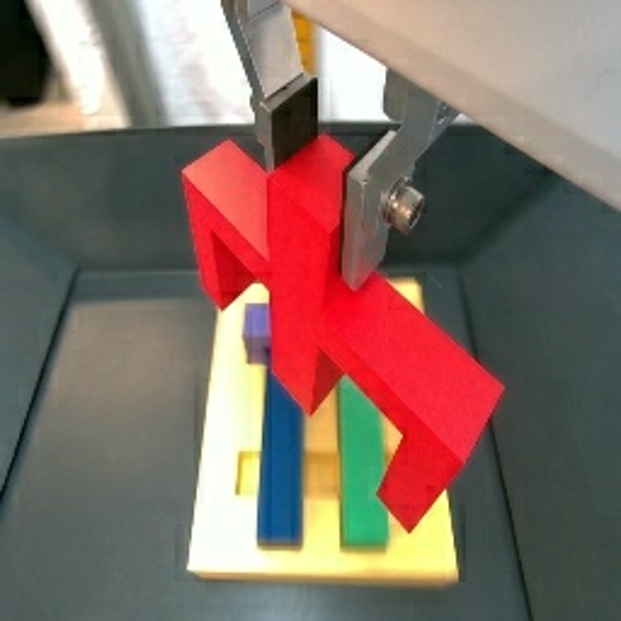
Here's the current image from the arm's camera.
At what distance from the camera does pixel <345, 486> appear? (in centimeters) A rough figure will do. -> ~32 centimeters
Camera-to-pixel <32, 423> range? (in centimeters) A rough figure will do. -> ~44 centimeters
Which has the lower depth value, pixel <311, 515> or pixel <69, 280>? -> pixel <311, 515>
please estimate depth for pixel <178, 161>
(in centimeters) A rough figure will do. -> ~42 centimeters
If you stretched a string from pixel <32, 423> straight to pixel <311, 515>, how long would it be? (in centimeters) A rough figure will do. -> ~34 centimeters
